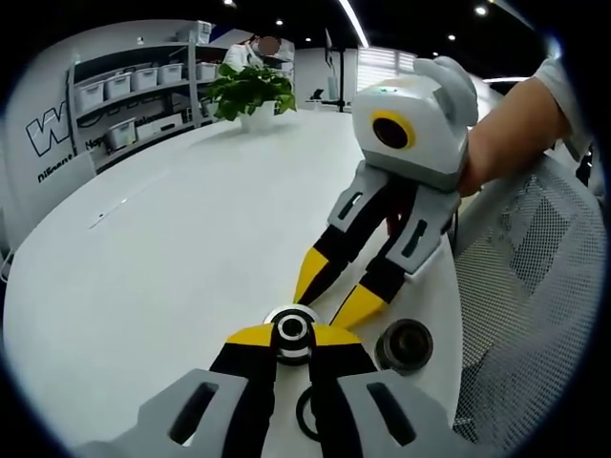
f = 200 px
does the camera sit more than 11 centimetres from pixel (195,271)
(yes/no)
Answer:
yes
Please compare pixel (442,87) and pixel (386,71) and say which is nearer to the camera.
Answer:
pixel (442,87)
Estimate the distance from the camera to pixel (332,116). Use cm. Just the number.
Answer:
113.1
